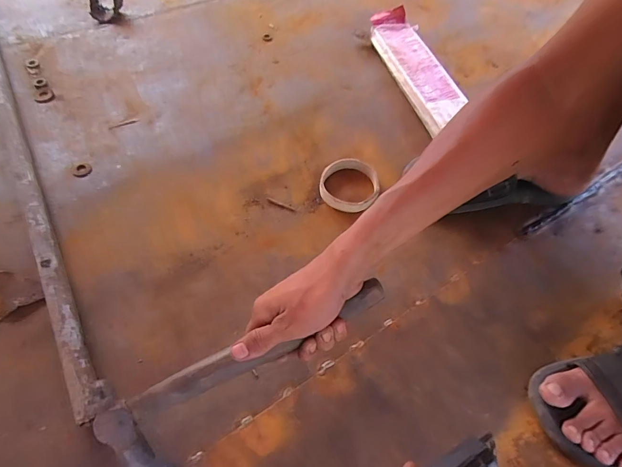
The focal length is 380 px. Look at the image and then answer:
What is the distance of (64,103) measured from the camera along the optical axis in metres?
0.62

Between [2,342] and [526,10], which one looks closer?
[2,342]

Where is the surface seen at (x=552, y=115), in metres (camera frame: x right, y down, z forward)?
(0.202, -0.098, 0.324)

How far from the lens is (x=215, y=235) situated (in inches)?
20.32

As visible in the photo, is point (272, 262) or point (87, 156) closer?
point (272, 262)

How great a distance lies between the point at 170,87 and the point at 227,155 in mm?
188

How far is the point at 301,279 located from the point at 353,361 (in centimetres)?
14.9

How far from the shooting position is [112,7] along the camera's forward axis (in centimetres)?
74.5

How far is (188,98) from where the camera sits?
65.3 cm

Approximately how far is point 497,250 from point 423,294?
13.2 cm

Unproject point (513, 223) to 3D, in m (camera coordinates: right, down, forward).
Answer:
(0.297, -0.015, 0.568)

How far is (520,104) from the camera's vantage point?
32.3 centimetres

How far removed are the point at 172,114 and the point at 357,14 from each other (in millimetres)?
506

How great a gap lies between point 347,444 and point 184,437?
0.16 metres

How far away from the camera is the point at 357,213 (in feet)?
1.81

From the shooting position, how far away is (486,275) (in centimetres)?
51.0

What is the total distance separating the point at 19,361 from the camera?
0.40 m

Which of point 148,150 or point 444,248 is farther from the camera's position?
point 148,150

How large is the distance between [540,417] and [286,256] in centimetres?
33.8

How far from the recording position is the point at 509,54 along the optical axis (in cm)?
80.7

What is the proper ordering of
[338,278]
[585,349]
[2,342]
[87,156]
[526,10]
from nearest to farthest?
[338,278], [2,342], [585,349], [87,156], [526,10]

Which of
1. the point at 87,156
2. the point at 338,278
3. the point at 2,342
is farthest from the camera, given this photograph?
the point at 87,156

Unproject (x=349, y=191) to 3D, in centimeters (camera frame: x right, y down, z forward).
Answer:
(5.8, -6.3, 58.0)
